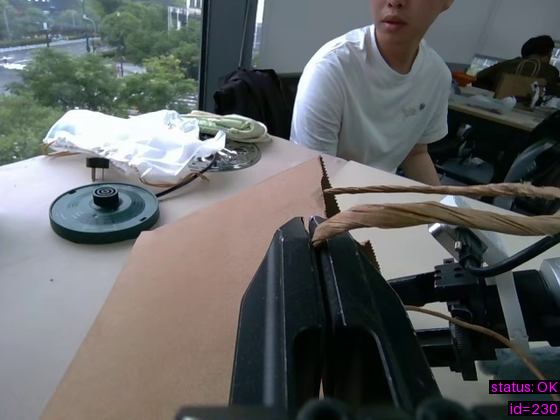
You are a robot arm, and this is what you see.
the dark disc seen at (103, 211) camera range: 41.5 cm
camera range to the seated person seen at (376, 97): 84.3 cm
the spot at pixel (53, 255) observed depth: 36.0 cm
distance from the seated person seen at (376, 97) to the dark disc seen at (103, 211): 68.3 cm
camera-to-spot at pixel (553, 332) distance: 20.1 cm
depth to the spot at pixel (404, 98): 85.8 cm
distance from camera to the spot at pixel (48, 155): 55.7 cm
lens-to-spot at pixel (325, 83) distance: 82.9 cm
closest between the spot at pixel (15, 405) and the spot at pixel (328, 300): the spot at pixel (328, 300)
